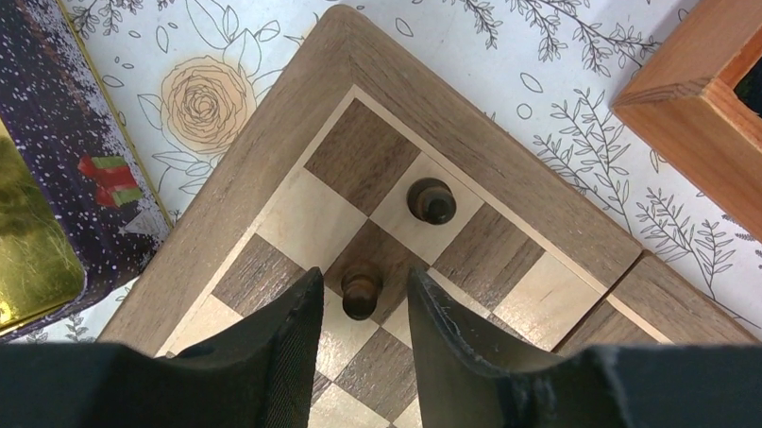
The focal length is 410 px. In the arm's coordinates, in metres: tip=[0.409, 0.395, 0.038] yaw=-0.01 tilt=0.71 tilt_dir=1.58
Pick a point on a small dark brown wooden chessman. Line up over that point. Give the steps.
Small dark brown wooden chessman: at (363, 282)
Spot straight below the gripper: (366, 278)
Error right in the image ~ 0.000 m
Error up in the image ~ 0.003 m
Image right, in the arm's axes = (cos(yaw), sin(yaw)) = (cos(-0.01), sin(-0.01)) = (1.000, -0.010)
Image up, in the arm's axes = (-sin(yaw), cos(yaw)) = (0.010, 1.000)
Move = error right * image right + error up * image up = 0.000 * (1.000, -0.010) + 0.003 * (0.010, 1.000) = (0.000, 0.003) m
New position = tip + move = (0.409, 0.395) + (0.000, 0.003) = (0.409, 0.398) m
Distance to move = sqrt(0.000**2 + 0.003**2) = 0.003 m
Lined up before moving (within 0.02 m)? 0.003 < 0.02, so yes
